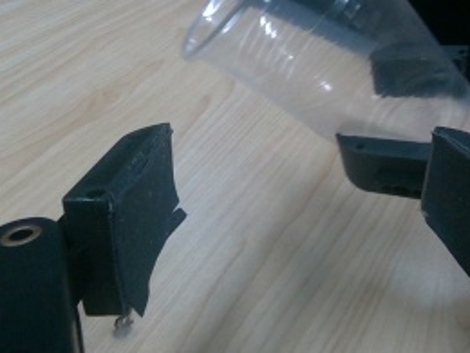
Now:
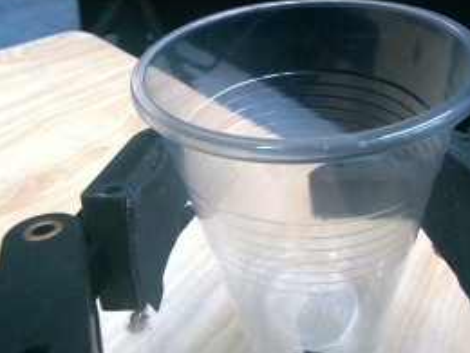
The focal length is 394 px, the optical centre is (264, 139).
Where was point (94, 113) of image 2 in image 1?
[145, 28]
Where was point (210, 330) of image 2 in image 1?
[286, 219]
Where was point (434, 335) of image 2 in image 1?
out of view
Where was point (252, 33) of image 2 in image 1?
out of view
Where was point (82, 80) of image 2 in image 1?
out of view
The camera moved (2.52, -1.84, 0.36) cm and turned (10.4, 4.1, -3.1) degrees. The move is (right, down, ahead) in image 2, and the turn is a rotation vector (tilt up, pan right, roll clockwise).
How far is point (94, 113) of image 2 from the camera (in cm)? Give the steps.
In image 1: (145, 28)
Lens distortion: small
With the camera's turn undone = (145, 28) rotated by (-10.4, -4.1, 3.1) degrees = (123, 94)
Disparity in x = 123 - 94 = 29 px
Pixels from centre = 123 - 264 = -141 px
Depth = (focal length × move right - pixels from centre × move ahead) / disparity = (394 × 2.52 - (-141) × 0.36) / 29 = (992.88 - (-50.76)) / 29 = 1043.64 / 29 = 36.0 cm
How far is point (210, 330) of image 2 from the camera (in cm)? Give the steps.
In image 1: (286, 219)
Lens distortion: small
With the camera's turn undone = (286, 219) rotated by (-10.4, -4.1, 3.1) degrees = (252, 297)
Disparity in x = 252 - 210 = 42 px
Pixels from centre = 252 - 264 = -12 px
Depth = (focal length × move right - pixels from centre × move ahead) / disparity = (394 × 2.52 - (-12) × 0.36) / 42 = (992.88 - (-4.32)) / 42 = 997.2 / 42 = 23.7 cm
